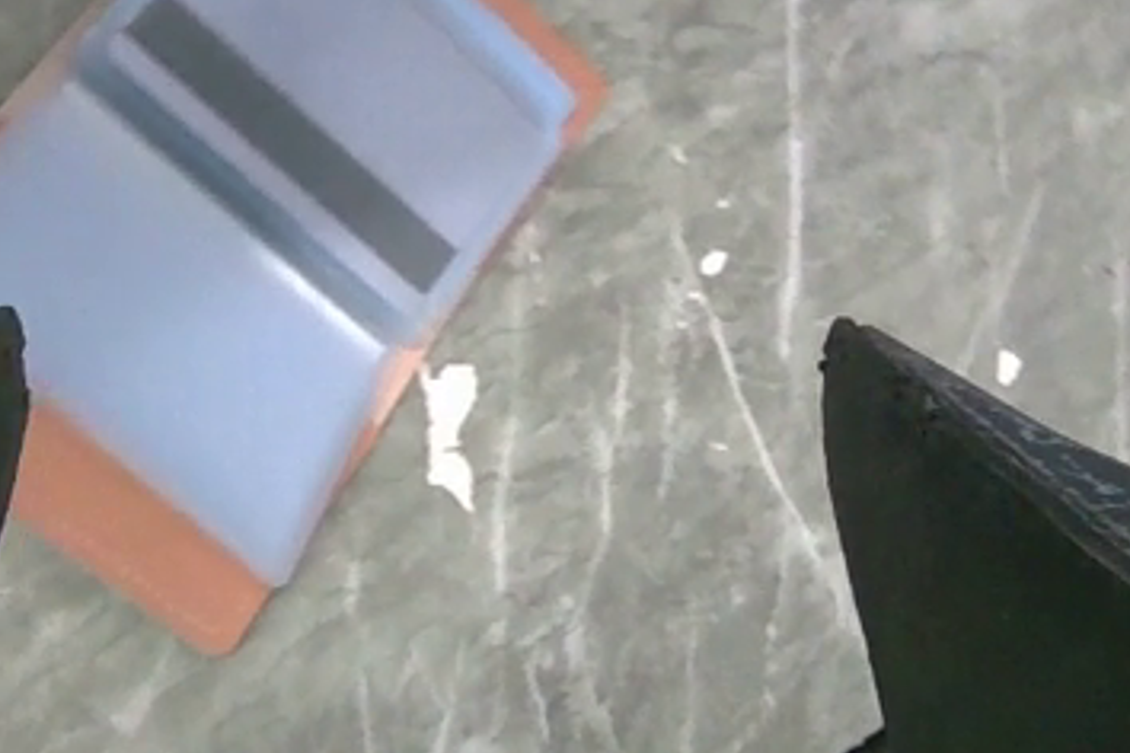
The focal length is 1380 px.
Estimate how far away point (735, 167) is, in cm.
35.8
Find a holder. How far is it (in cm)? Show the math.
Position in the image: (183, 275)
Edges: (88, 13), (464, 294)
Size in pixels = sqrt((464 - 88)^2 + (294 - 13)^2) = 469 px
Real size: about 9.9 cm
Depth = focal length * real size / size in pixels = 1380 * 9.9 / 469 = 29.1 cm
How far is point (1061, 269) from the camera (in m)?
0.41
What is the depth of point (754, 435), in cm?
35.4
